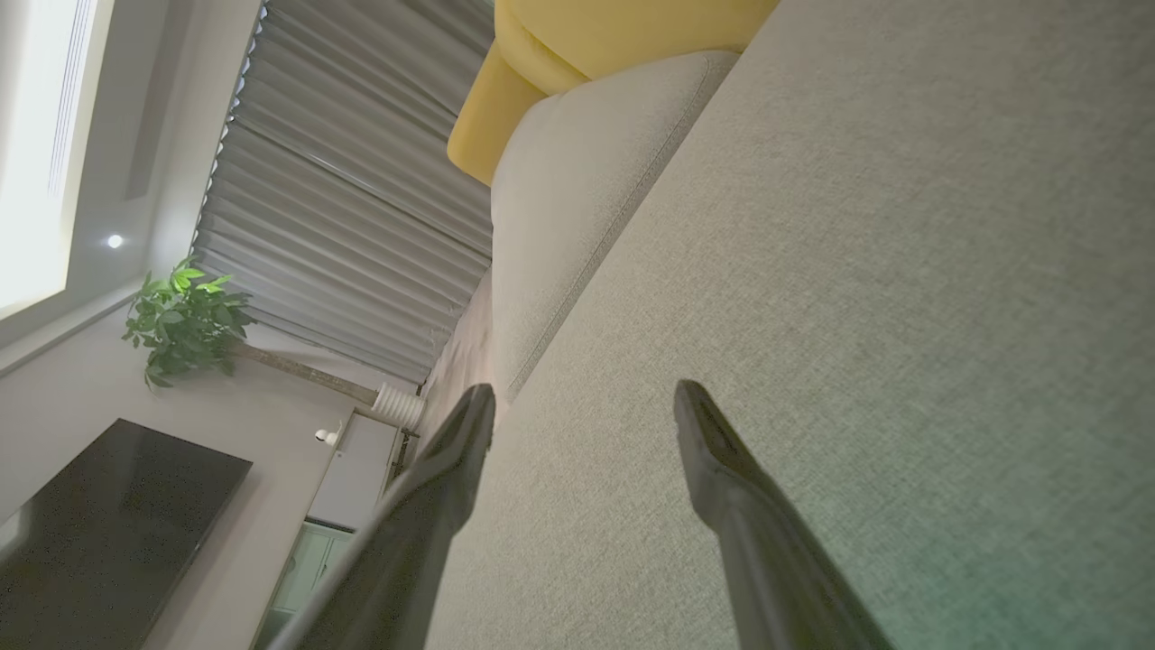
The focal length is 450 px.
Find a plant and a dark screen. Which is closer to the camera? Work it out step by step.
Plant: at (181, 321), depth ≈ 274.5 cm
Dark screen: at (98, 533), depth ≈ 189.7 cm
Depths: 189.7 < 274.5
Answer: dark screen
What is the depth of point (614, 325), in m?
0.305
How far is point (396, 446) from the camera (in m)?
2.985
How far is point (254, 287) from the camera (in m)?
3.583
